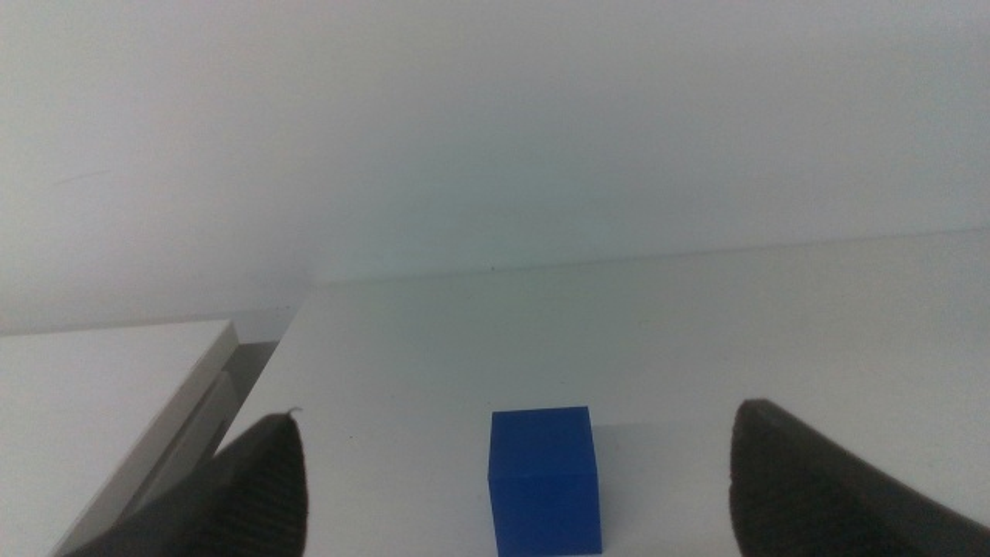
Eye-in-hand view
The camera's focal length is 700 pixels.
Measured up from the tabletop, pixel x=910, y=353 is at 0.0 cm.
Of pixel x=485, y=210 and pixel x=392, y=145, pixel x=485, y=210 is lower.
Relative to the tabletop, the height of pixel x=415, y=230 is 4.6 cm.
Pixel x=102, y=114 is 17.0 cm above the tabletop.
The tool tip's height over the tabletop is 18.7 cm.
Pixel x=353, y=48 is 20.2 cm above the tabletop.
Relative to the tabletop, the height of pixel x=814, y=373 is 0.0 cm.
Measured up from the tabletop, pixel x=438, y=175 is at 9.3 cm.
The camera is 26.7 cm above the tabletop.
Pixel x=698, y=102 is 13.5 cm above the tabletop.
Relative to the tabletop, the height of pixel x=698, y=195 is 5.6 cm.
